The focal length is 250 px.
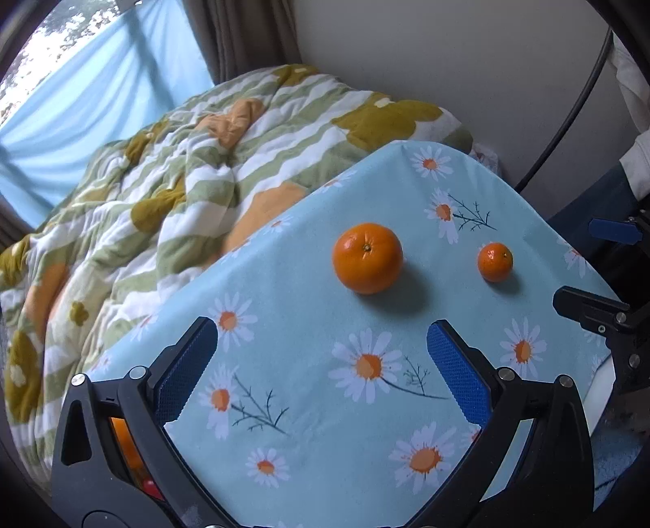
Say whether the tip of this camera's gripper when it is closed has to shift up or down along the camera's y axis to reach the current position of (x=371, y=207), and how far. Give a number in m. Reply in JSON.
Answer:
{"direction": "up", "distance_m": 0.078}

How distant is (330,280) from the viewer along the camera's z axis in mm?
224

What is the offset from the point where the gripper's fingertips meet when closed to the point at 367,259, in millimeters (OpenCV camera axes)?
(33, -27, 53)

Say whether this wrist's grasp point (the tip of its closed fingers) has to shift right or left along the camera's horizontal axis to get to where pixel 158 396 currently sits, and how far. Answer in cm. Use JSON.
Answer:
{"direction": "left", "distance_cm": 5.1}

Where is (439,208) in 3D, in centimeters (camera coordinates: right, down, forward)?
(12.6, -4.4, 25.1)

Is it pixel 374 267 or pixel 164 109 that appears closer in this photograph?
pixel 374 267

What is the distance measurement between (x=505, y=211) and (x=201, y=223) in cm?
47.2

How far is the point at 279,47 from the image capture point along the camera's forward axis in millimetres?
955

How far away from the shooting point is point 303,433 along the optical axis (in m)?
0.161

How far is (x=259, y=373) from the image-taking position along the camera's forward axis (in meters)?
0.189

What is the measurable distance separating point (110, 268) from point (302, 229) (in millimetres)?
549

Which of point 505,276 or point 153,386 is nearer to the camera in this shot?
point 153,386

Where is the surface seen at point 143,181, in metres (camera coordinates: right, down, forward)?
(-0.567, -0.211, 0.619)

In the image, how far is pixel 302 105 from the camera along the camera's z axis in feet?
2.185

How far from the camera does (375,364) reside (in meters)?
0.185

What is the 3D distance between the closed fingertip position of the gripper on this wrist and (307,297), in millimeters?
89

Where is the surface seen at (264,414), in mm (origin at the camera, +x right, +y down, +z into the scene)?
(-49, 138, 171)

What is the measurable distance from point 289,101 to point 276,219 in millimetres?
581

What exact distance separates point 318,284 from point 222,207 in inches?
13.49

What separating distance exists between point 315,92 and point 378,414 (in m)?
0.801

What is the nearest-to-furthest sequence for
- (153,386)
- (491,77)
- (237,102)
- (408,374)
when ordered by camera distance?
1. (153,386)
2. (408,374)
3. (491,77)
4. (237,102)

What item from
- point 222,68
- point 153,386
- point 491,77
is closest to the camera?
point 153,386

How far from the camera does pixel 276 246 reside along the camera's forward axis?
24.6 cm

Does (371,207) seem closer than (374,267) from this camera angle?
No

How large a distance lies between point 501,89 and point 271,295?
0.725 meters

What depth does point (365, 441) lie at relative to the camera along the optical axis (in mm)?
154

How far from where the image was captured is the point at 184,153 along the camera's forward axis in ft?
2.048
